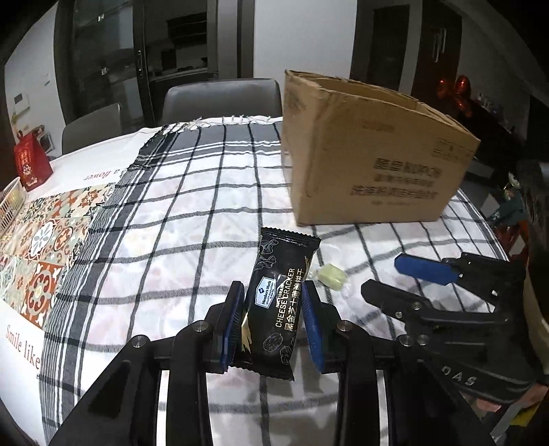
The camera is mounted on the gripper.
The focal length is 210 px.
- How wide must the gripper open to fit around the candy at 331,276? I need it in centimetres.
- 2.7 cm
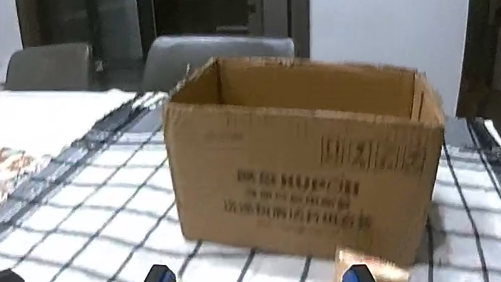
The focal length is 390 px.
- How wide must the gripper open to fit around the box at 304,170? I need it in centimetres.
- 22.6 cm
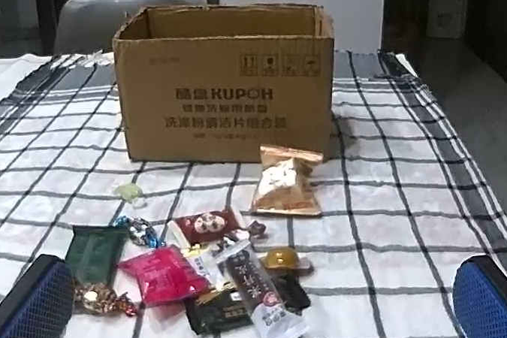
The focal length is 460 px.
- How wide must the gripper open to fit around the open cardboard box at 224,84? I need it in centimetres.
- 22.8 cm
